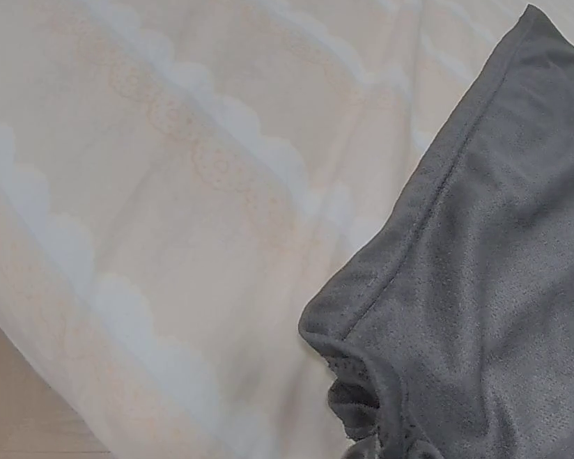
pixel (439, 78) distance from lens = 191 millimetres
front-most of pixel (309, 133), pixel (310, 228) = Pixel (310, 228)
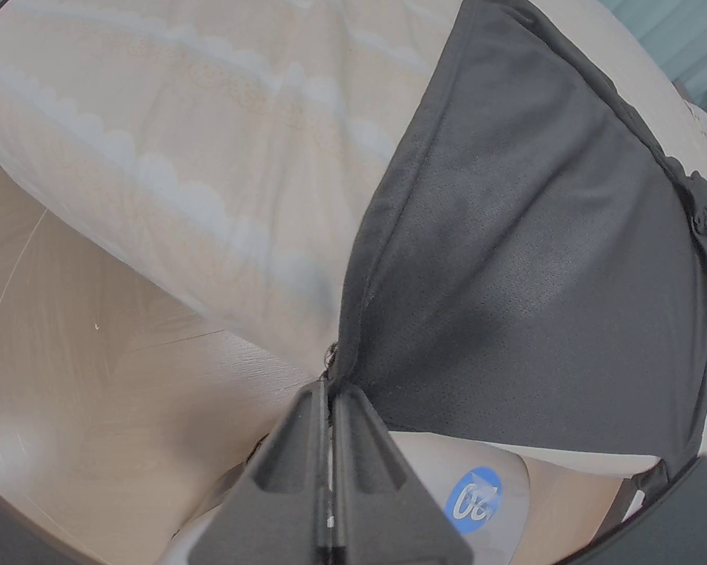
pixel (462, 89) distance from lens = 134 millimetres
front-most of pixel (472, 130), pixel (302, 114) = Pixel (302, 114)
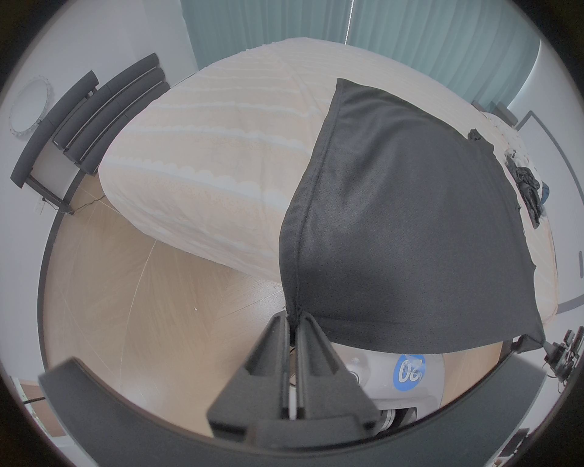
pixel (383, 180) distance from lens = 150 millimetres
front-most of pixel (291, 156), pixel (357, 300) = Pixel (357, 300)
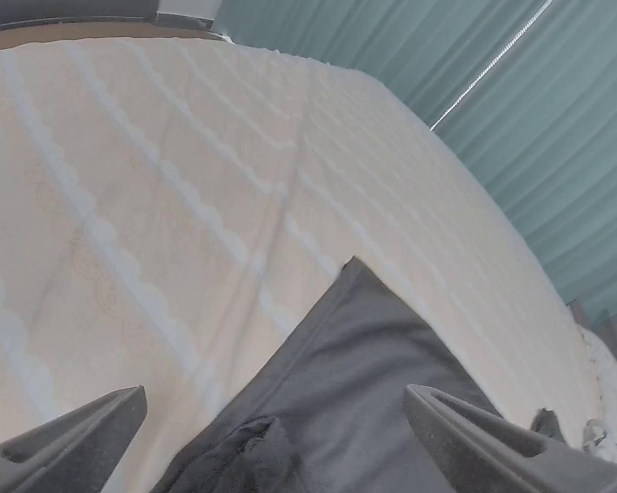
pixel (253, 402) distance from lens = 150 millimetres
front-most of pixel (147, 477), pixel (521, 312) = Pixel (147, 477)
